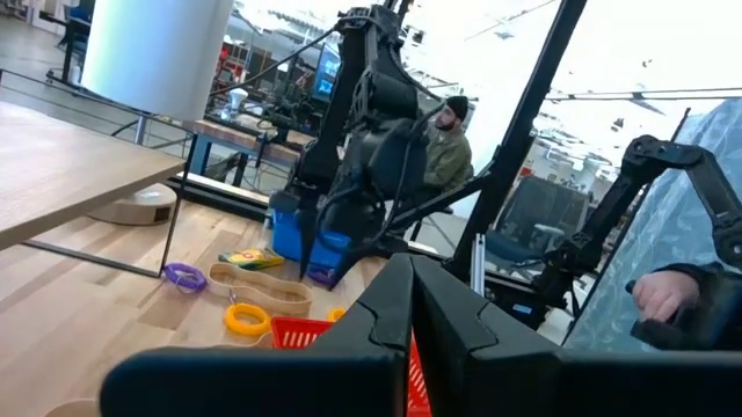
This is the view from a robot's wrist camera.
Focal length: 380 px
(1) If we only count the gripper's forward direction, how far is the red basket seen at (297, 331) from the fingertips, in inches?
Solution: 7.8 inches
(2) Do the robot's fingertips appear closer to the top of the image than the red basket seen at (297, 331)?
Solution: Yes
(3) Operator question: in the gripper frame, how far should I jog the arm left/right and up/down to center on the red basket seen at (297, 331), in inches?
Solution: Left 3.3 inches, down 6.8 inches
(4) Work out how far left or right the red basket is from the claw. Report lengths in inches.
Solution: Left 3.3 inches
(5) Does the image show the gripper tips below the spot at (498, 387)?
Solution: No
